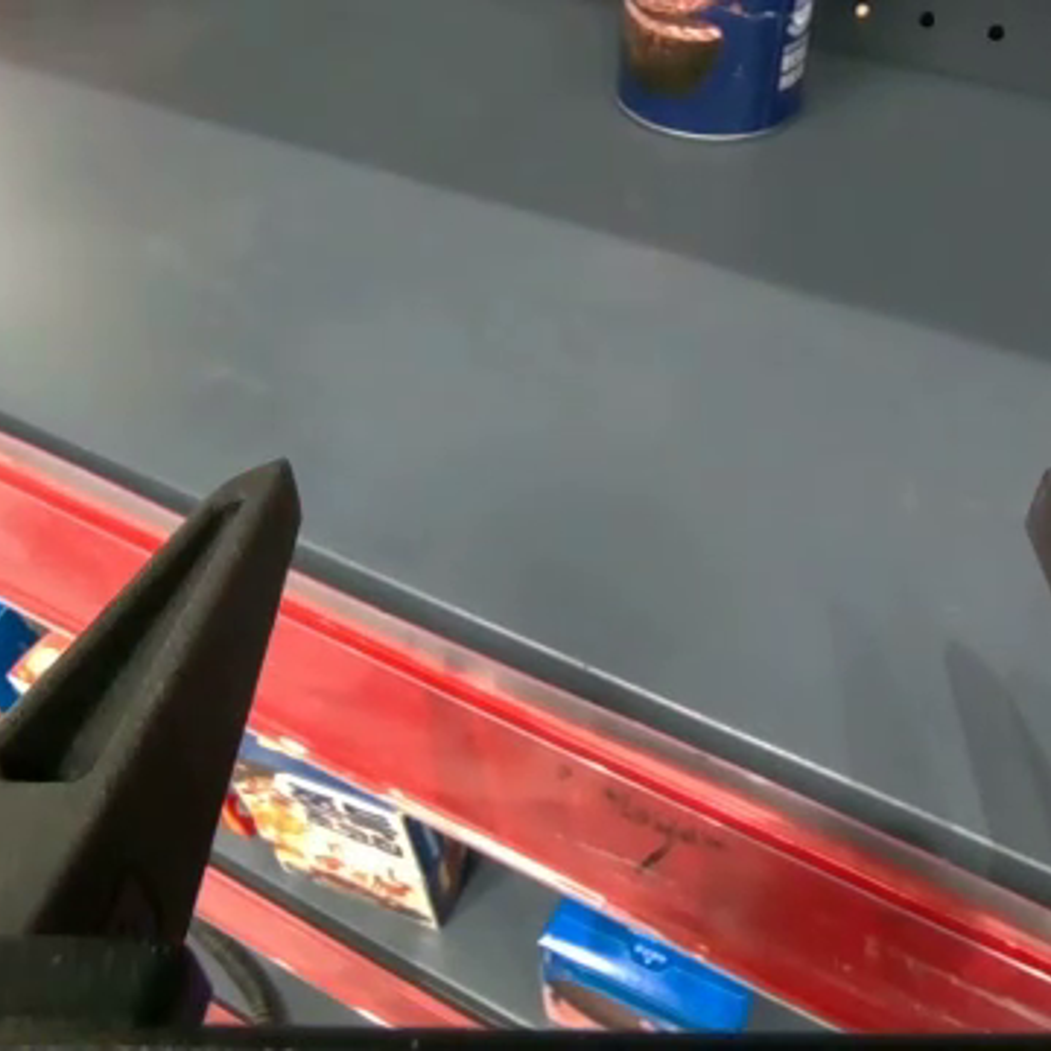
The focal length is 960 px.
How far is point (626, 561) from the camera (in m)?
0.21
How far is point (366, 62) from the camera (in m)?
0.34
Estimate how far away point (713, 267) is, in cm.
27.5
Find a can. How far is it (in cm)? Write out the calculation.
Position in the image: (713, 54)
Opposite edges: (620, 70), (804, 70)
Size in the image = 804 − 620 = 184 px
Physical size ≈ 6.0 cm
Depth = focal length × physical size / size in the image = 960 × 6.0 / 184 = 31.3 cm
